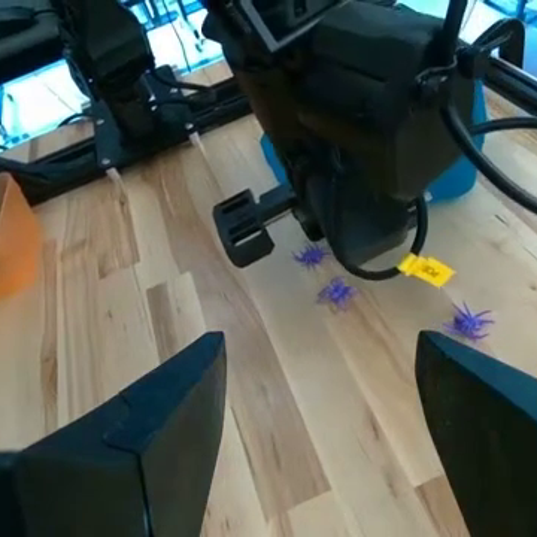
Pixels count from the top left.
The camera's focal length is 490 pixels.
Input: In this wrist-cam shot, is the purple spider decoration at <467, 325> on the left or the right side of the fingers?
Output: Should be right.
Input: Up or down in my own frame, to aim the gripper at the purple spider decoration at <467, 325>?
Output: In the gripper frame, the vertical direction toward the purple spider decoration at <467, 325> is down.
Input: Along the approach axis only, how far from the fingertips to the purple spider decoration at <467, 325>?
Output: The purple spider decoration at <467, 325> is 8.1 in ahead.
